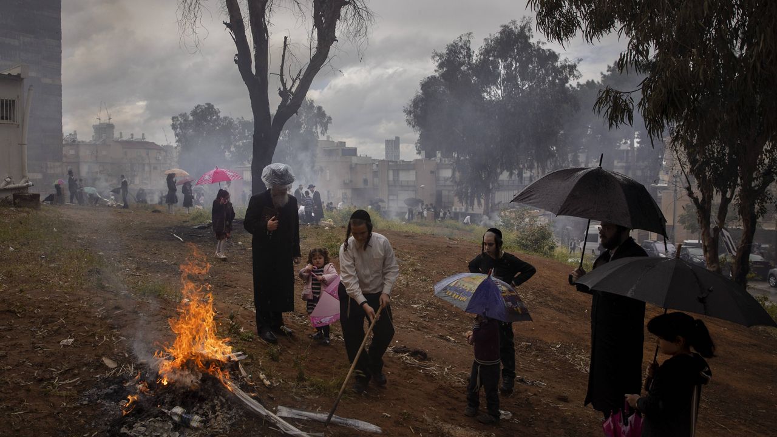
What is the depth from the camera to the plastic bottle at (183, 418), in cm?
388.9
